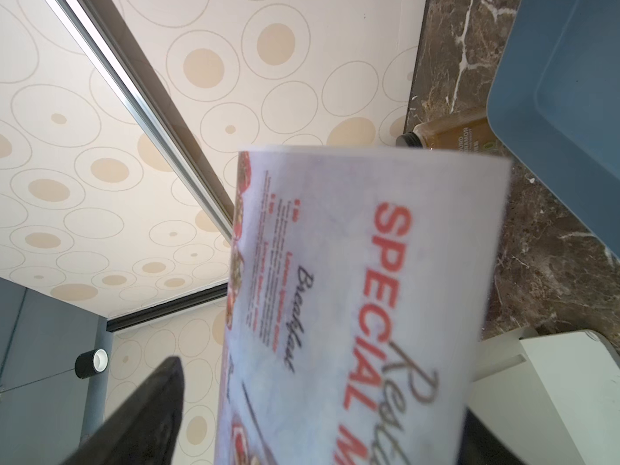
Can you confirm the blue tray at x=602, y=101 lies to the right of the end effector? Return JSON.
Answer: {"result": true}
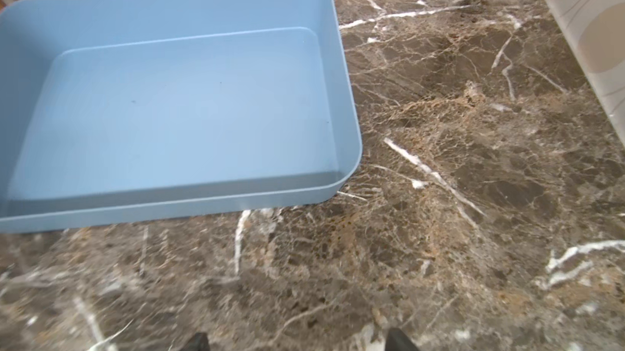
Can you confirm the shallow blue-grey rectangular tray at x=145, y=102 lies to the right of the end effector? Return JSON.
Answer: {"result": false}
